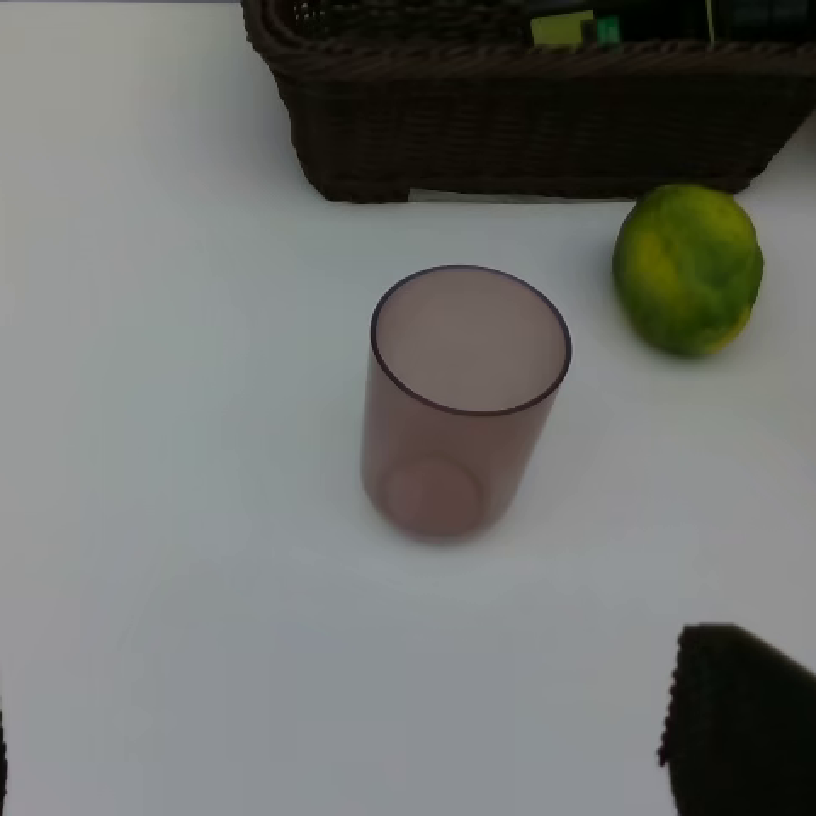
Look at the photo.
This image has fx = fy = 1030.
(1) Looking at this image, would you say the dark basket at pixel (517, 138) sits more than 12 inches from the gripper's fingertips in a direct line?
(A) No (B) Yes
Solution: B
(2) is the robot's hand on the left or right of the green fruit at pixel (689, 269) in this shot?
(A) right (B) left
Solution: B
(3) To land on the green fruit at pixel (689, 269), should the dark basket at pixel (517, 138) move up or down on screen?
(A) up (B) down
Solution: B
